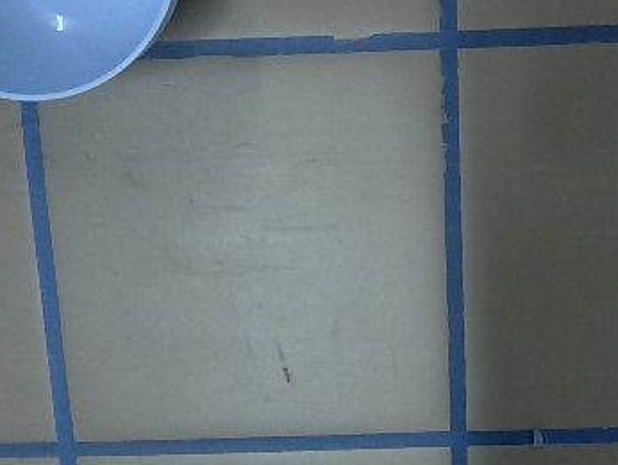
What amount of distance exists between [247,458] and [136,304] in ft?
0.38

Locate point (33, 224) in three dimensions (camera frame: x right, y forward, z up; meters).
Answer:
(-0.160, 0.509, 0.005)

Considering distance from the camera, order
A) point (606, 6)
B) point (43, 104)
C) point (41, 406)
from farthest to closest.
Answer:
point (41, 406)
point (43, 104)
point (606, 6)

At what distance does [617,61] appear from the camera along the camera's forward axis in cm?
44.2

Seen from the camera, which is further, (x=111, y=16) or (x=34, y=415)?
(x=34, y=415)

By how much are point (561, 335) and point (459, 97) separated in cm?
15.4

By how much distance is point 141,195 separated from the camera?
0.50 meters

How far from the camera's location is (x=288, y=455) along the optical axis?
1.709ft

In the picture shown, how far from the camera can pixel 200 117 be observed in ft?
1.58

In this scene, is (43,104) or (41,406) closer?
(43,104)

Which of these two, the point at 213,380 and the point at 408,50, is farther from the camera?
the point at 213,380

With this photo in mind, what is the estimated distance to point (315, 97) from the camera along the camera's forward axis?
47.0 cm

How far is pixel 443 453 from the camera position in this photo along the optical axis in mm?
507

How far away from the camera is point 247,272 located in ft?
1.64

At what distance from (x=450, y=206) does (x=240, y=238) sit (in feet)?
0.41

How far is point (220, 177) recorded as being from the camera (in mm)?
488

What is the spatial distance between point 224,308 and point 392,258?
4.12 inches

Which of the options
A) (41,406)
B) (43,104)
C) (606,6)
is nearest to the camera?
(606,6)

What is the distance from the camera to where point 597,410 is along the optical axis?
487 millimetres

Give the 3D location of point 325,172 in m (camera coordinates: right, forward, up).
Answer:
(0.010, 0.479, 0.035)

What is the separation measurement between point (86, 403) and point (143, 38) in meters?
0.24

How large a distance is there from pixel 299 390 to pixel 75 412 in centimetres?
13.8

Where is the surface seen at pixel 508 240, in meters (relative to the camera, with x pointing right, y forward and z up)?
(0.116, 0.473, -0.005)
